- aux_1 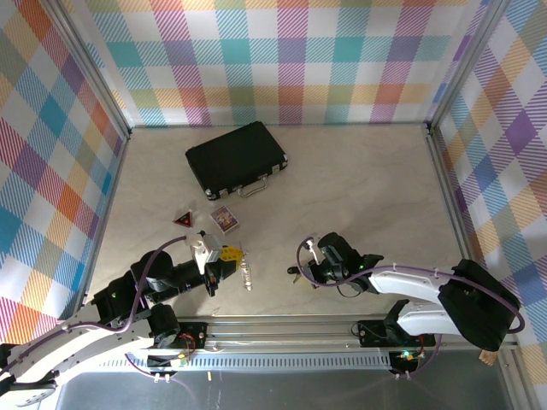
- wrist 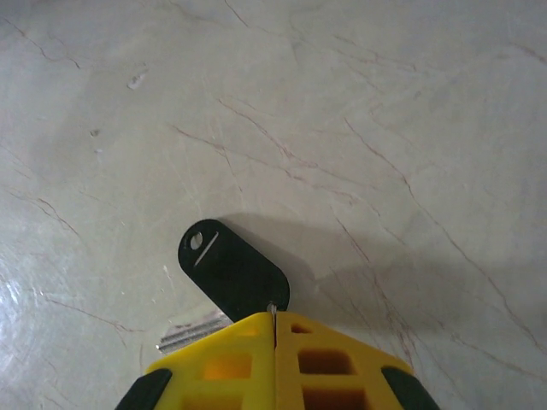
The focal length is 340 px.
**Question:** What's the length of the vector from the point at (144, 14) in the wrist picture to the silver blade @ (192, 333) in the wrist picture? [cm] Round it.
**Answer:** Roughly 14 centimeters.

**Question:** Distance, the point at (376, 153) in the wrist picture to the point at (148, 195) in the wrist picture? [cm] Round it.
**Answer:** About 9 centimeters.

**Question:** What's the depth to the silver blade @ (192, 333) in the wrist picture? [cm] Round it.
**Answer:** About 12 centimeters.

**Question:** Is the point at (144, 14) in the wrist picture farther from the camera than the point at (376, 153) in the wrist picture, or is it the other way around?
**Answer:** The point at (144, 14) in the wrist picture, I'd say.

